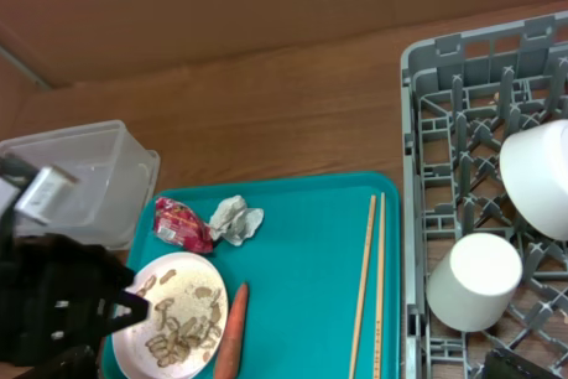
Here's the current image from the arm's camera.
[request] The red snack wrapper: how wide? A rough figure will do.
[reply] 6 centimetres
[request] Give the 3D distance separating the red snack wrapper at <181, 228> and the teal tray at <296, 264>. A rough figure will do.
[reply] 19 centimetres
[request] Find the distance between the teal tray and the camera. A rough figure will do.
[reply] 53 centimetres
